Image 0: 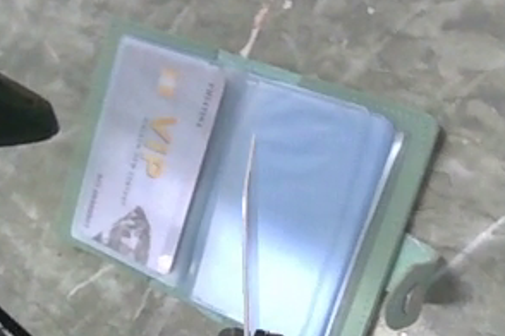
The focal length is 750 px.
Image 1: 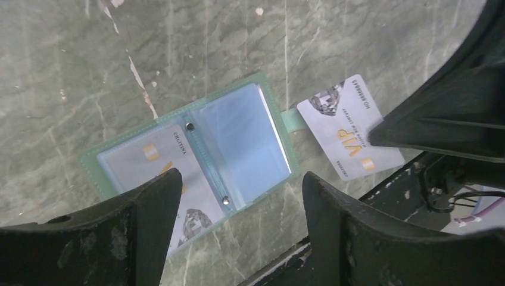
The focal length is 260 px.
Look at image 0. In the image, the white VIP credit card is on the left.
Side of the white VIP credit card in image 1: right.
